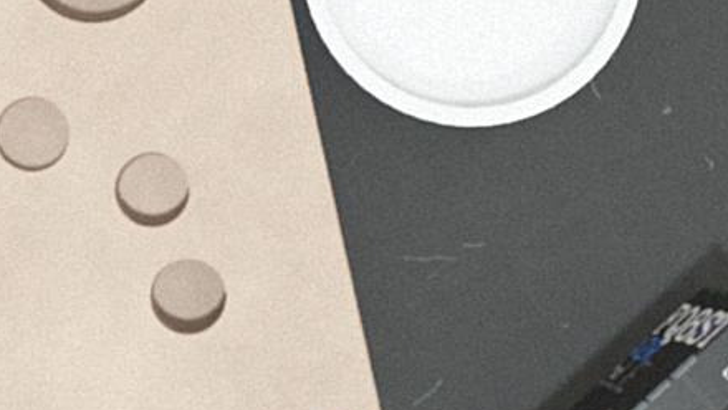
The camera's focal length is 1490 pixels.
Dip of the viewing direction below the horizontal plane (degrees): 85
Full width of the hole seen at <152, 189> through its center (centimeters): 2
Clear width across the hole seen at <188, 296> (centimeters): 2
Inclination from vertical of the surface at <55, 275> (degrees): 90
